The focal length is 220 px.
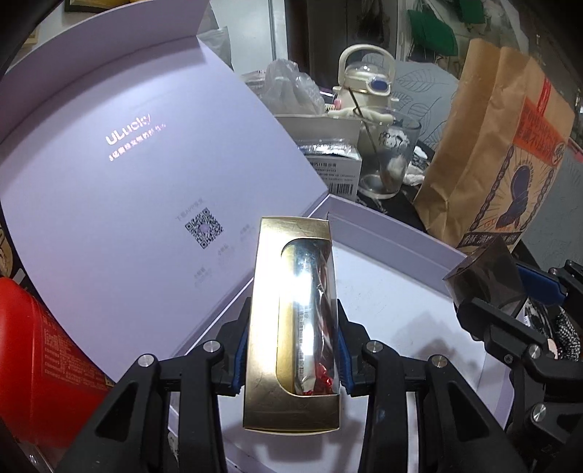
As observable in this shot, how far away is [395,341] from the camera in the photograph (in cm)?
16.3

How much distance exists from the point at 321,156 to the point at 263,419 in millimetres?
230

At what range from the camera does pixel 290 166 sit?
17.6 centimetres

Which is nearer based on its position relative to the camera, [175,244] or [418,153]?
[175,244]

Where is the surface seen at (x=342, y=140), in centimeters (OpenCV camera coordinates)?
(5.9, -12.0, 23.0)

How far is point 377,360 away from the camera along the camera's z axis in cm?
6.9

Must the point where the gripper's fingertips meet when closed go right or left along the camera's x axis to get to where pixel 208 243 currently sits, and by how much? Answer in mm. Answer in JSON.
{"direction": "left", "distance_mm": 50}

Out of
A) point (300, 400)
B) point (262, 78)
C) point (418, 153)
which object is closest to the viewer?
point (300, 400)

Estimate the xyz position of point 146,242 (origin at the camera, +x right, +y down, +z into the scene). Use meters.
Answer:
(-0.082, -0.002, 0.109)

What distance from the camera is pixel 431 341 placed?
15.8 cm

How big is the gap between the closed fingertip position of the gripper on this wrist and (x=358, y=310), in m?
0.083

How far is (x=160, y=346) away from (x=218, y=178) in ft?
0.369

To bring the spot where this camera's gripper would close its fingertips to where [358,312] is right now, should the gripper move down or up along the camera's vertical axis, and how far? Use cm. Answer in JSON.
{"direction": "down", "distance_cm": 2.3}

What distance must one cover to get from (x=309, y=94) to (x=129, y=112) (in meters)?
0.236

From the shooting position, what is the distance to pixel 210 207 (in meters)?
0.134

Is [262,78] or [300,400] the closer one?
[300,400]

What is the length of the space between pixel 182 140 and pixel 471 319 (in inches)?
7.78

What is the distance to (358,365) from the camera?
7.1cm

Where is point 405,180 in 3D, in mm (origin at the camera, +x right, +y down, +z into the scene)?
(176, -101, 301)

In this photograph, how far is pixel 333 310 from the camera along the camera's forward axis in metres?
0.091

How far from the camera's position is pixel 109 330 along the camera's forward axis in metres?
0.088

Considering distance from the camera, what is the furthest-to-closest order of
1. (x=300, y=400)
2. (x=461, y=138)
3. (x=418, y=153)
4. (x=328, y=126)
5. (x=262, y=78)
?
(x=262, y=78)
(x=418, y=153)
(x=328, y=126)
(x=461, y=138)
(x=300, y=400)

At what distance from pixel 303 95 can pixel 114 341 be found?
32.8 centimetres

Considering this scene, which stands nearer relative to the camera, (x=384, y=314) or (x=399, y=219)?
(x=384, y=314)

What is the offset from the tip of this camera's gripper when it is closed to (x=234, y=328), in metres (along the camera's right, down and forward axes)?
(-0.023, 0.000, -0.043)

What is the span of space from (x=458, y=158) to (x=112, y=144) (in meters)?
0.284

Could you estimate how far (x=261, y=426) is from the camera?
0.061 m
